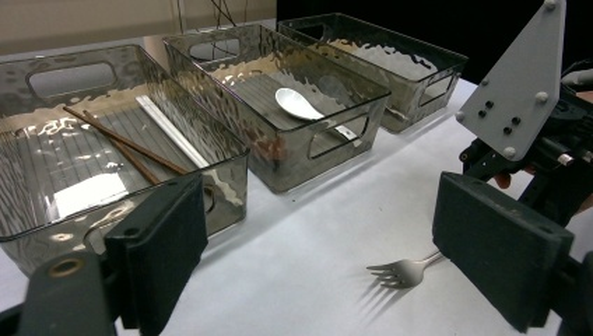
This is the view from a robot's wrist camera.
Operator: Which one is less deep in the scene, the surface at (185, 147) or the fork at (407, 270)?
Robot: The fork at (407, 270), I think.
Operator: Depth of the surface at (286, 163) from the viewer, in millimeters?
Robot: Maybe 276mm.
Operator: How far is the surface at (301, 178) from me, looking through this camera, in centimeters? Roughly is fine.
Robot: Estimated at 31cm.
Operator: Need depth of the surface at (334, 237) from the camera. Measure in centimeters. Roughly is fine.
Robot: Looks like 27cm.
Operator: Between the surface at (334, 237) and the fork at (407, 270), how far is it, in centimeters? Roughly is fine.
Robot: About 7cm, straight-line.
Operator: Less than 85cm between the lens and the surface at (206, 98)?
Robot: yep
